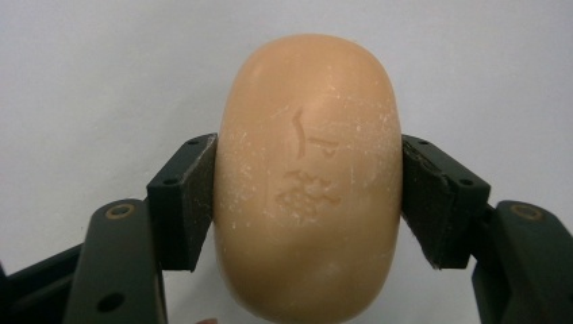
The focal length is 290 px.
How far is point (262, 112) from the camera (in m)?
0.086
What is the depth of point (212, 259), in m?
0.129
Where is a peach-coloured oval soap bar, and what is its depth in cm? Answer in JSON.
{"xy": [308, 165], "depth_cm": 7.9}
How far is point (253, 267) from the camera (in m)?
0.081
